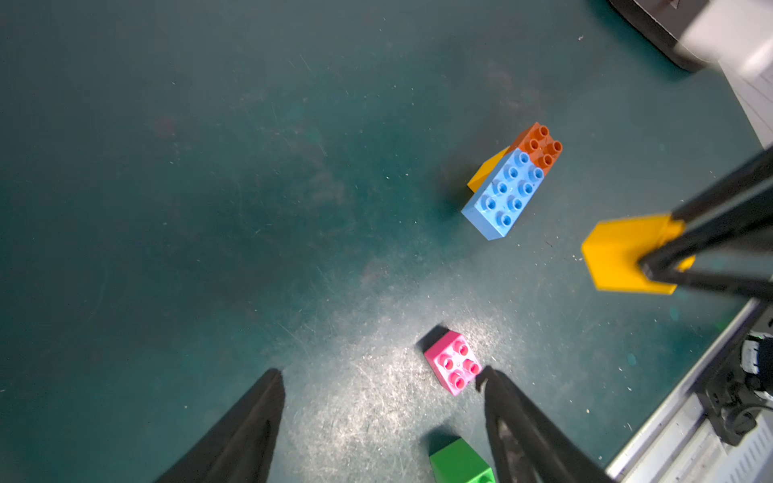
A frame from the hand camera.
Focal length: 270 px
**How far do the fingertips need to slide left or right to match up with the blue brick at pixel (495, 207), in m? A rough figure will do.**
Around 0.08 m to the right.

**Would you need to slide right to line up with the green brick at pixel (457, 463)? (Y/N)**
Y

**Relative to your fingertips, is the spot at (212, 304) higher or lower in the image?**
The spot at (212, 304) is higher in the image.

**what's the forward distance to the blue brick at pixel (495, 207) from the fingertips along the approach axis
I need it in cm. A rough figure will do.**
11 cm more.

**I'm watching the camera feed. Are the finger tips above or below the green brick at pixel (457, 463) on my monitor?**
In the camera image, the finger tips are above the green brick at pixel (457, 463).

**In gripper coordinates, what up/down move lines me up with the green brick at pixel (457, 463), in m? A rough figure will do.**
It's 0.14 m down in the gripper's frame.

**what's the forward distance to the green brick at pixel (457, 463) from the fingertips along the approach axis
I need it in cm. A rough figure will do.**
4 cm or so.

